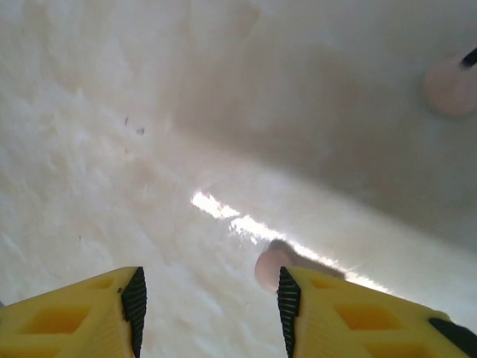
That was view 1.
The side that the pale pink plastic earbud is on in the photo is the right.
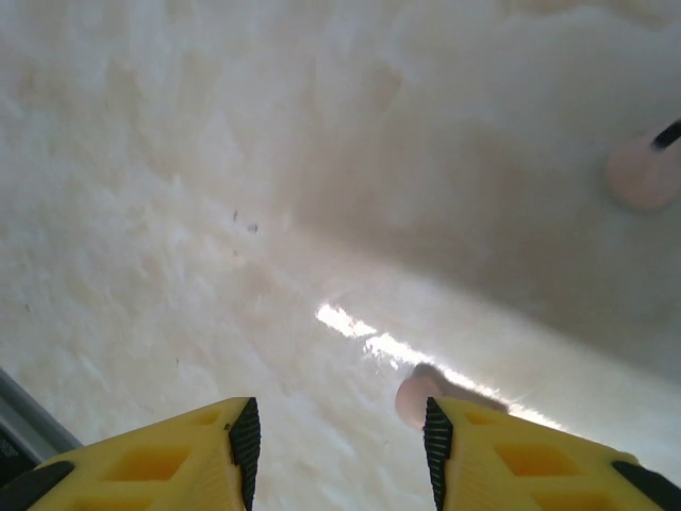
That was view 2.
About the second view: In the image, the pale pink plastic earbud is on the right.
